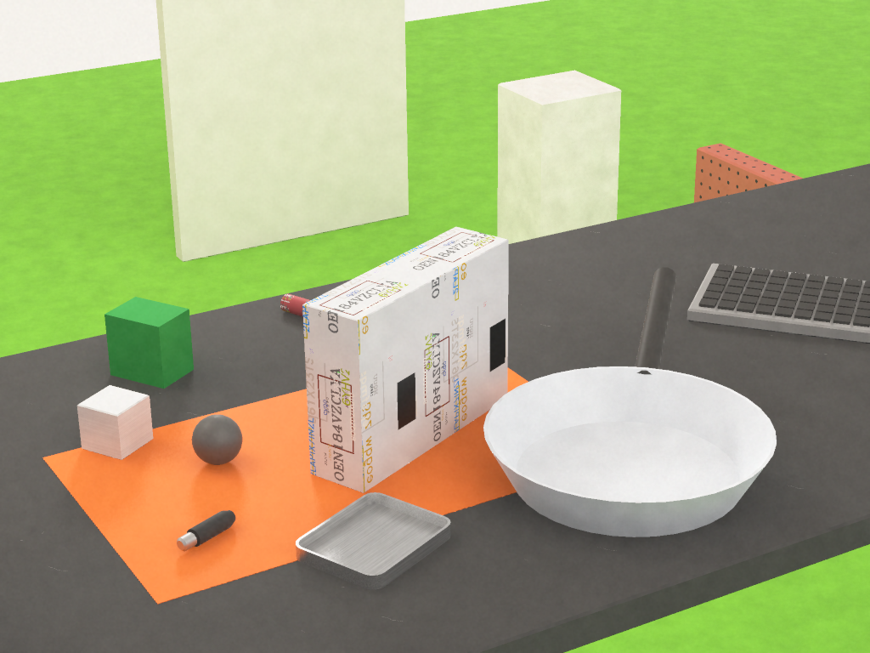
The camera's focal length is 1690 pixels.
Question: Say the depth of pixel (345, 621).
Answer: Approximately 1.2 metres.

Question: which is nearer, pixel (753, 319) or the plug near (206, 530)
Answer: the plug near (206, 530)

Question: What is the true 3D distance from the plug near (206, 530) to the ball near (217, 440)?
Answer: Around 0.1 metres.

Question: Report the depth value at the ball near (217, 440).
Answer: Depth: 1.4 metres.

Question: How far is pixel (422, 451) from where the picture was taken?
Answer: It's 1.5 metres away.

